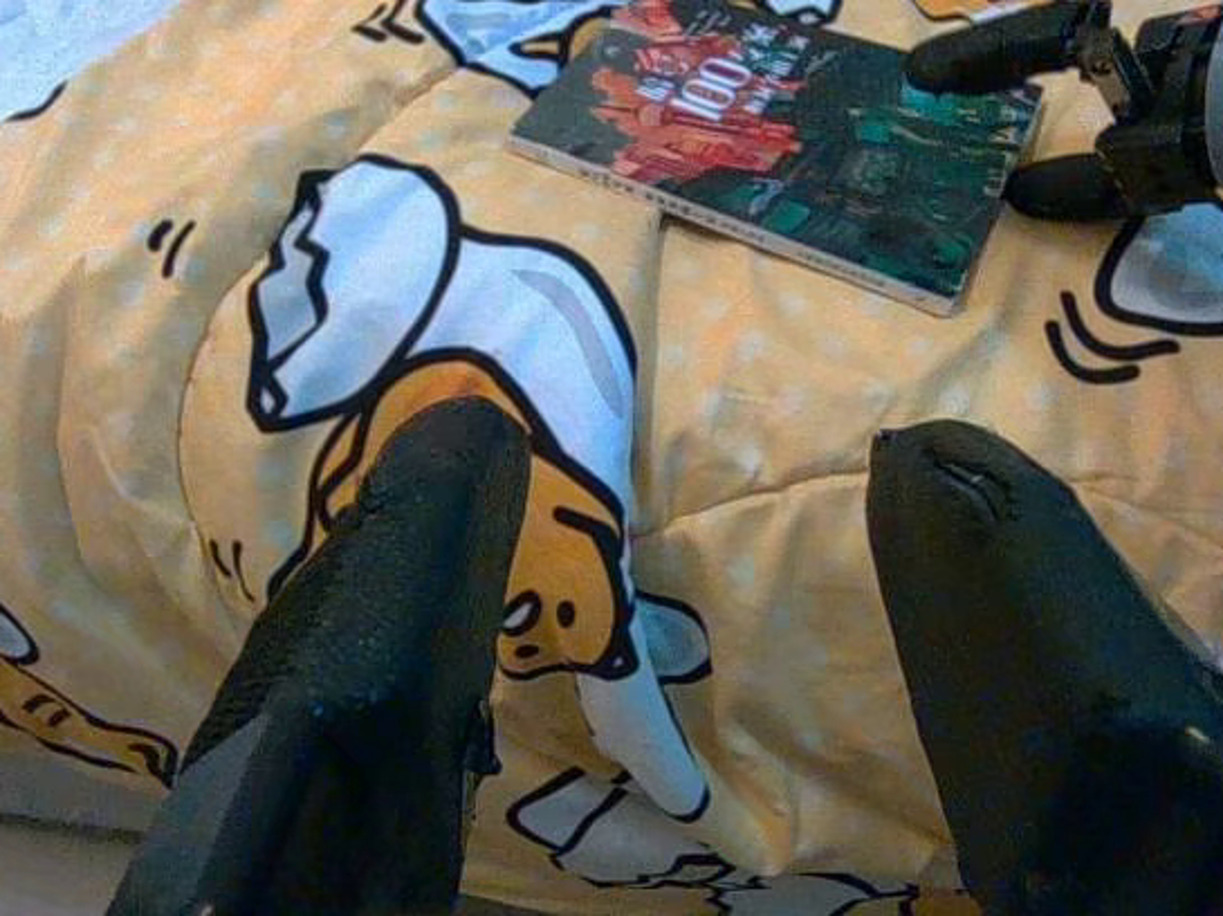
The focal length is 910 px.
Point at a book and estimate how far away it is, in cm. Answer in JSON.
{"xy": [777, 131], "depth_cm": 41.7}
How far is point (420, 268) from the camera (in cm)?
36.8
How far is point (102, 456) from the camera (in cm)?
37.2
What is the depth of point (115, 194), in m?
0.408
